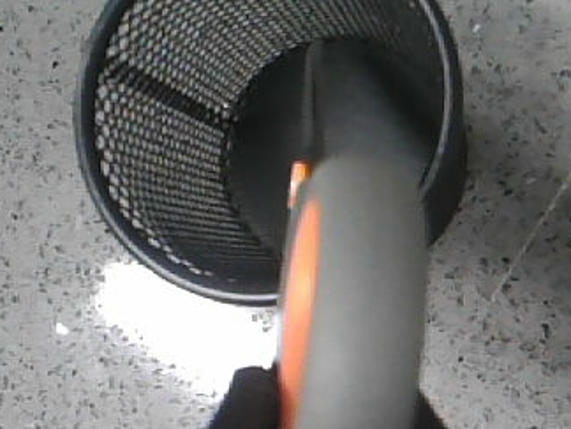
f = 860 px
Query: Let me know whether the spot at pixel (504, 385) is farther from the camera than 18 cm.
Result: Yes.
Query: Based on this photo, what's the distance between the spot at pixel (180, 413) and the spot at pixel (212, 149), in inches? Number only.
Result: 3.5
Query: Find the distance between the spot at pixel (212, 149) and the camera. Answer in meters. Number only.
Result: 0.276
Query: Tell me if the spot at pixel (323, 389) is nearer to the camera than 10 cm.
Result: Yes.
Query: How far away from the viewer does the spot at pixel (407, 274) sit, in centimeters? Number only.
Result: 7.4
